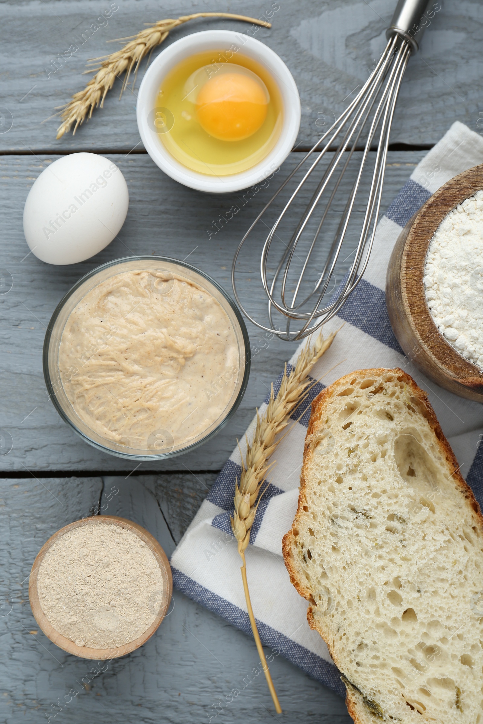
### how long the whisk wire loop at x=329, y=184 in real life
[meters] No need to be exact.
About 0.16 m

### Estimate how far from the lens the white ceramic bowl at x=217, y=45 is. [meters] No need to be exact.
About 0.28 m

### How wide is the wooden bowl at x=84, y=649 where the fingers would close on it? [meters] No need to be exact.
About 0.07 m

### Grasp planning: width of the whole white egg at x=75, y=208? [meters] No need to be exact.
About 0.04 m

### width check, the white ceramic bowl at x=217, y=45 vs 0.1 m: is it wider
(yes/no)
No

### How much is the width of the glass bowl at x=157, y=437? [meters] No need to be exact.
About 0.09 m

